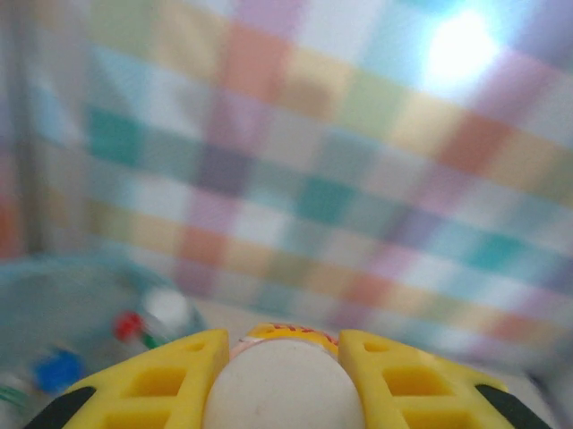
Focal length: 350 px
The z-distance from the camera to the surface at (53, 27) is 45 centimetres.
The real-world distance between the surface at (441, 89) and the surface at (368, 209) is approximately 22 centimetres.
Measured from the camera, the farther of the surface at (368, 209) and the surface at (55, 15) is the surface at (368, 209).
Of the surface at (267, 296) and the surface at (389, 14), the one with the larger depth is the surface at (267, 296).
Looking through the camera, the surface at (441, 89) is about 48 centimetres away.
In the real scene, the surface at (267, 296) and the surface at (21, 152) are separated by 50 centimetres, point to point.
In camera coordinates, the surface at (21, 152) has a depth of 53 centimetres.
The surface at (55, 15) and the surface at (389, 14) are 42 centimetres apart.
